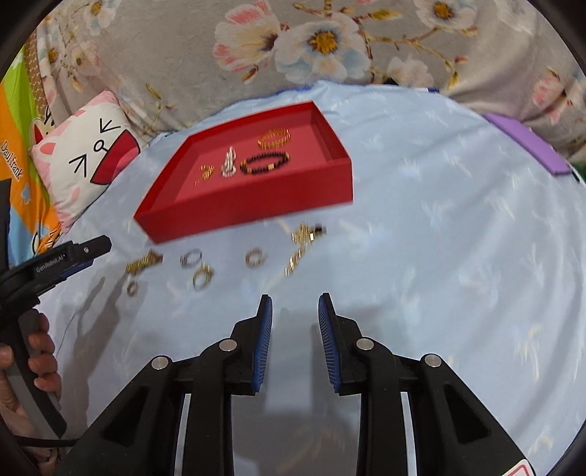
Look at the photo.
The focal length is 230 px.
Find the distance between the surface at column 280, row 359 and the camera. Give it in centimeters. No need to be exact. 14 centimeters
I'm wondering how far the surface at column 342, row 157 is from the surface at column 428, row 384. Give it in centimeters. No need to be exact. 21 centimeters
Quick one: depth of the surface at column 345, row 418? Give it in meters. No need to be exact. 0.10 meters
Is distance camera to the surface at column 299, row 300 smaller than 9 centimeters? no
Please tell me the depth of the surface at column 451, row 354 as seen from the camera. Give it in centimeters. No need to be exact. 11 centimeters
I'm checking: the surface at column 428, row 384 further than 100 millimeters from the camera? no
